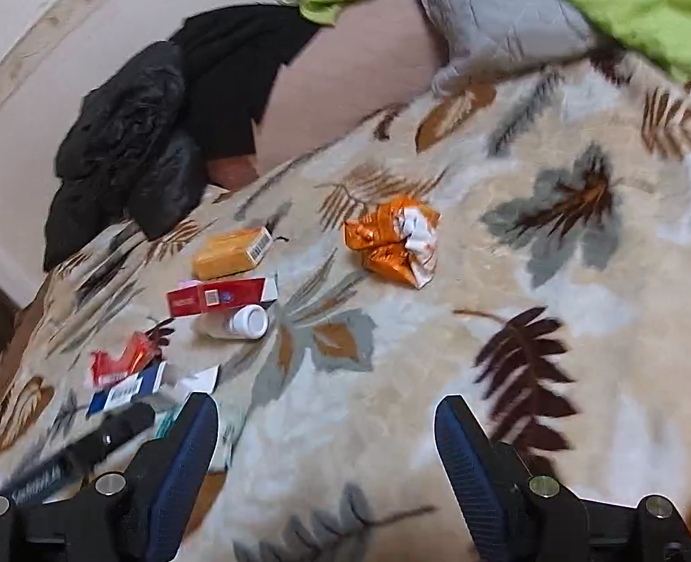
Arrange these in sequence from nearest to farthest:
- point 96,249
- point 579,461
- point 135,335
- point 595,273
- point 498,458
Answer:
point 498,458
point 579,461
point 595,273
point 135,335
point 96,249

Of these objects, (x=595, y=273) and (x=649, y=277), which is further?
(x=595, y=273)

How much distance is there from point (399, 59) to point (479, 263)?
0.48 m

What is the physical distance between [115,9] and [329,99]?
1.974ft

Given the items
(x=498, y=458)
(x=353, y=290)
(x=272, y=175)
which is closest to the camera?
(x=498, y=458)

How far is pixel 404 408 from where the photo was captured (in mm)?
244

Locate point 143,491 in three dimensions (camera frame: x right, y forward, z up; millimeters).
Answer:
(-42, 73, -44)

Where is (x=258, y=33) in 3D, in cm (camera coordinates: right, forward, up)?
(-15.1, 65.4, 44.8)

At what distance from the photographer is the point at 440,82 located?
560mm

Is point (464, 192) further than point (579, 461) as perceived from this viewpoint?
Yes

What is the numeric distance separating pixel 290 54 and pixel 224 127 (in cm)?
17.0

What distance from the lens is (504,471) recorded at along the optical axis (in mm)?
80

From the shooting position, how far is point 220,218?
2.042 ft

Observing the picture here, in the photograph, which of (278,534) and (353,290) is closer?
(278,534)

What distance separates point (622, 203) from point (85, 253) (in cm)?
85.3

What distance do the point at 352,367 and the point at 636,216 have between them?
9.38 inches

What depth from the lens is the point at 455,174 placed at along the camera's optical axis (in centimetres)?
39.5

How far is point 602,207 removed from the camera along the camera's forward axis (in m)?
0.28

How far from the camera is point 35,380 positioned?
1.633 ft

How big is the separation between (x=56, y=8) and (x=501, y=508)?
117.0cm

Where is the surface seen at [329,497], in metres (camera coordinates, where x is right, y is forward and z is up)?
(-0.008, 0.218, -0.123)

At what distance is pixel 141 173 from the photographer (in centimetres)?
65.0

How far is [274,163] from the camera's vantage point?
698 mm
